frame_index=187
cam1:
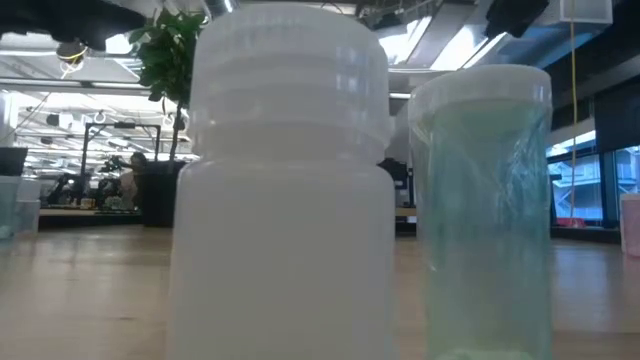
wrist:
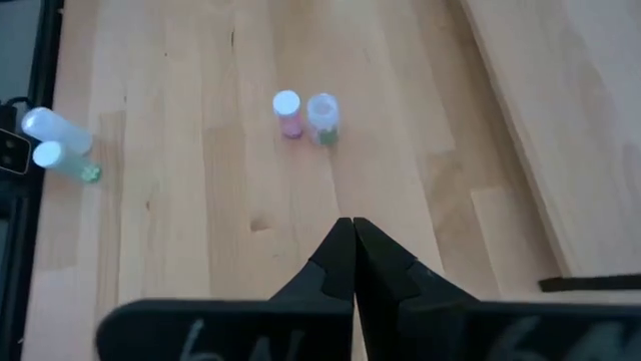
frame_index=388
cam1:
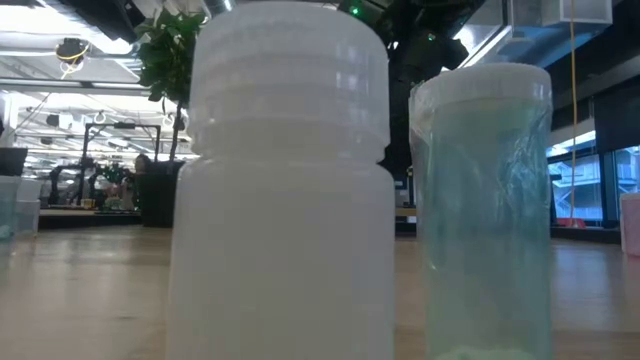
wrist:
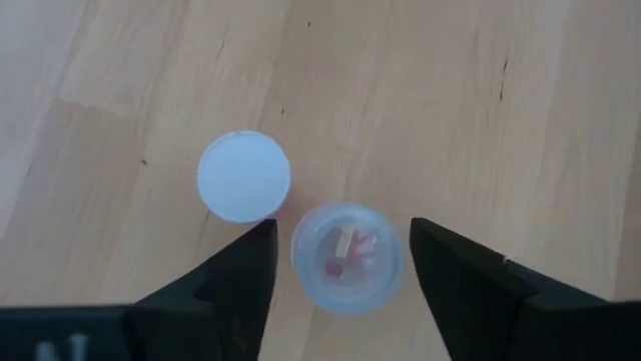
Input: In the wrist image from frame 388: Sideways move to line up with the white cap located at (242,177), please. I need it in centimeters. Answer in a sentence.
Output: Centering the tool tip on the white cap located at (242,177) calls for a sideways translation of 3.2 centimeters to the left.
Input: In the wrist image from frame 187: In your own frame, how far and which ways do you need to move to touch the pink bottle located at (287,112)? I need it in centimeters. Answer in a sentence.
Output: Relative to the jaws and in their own frame, the pink bottle located at (287,112) is 4.2 centimeters to the left, 0.5 centimeters up and 22.3 centimeters forward.
